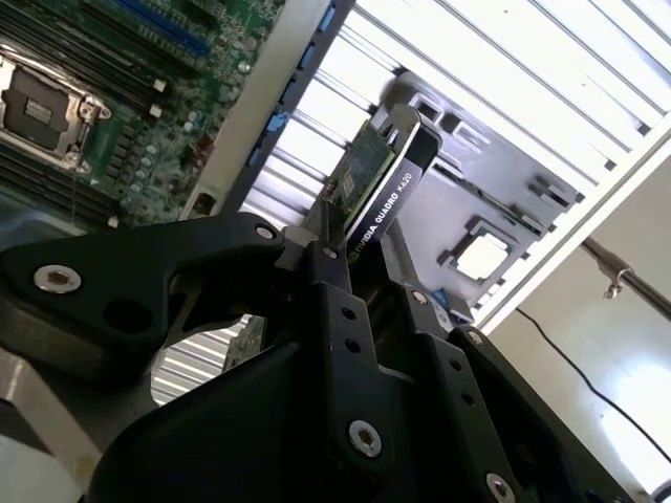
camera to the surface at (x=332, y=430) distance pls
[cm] about 6.0 cm
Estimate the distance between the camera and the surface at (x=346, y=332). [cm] about 8.3 cm
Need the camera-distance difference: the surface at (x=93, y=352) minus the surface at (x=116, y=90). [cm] about -27.2 cm
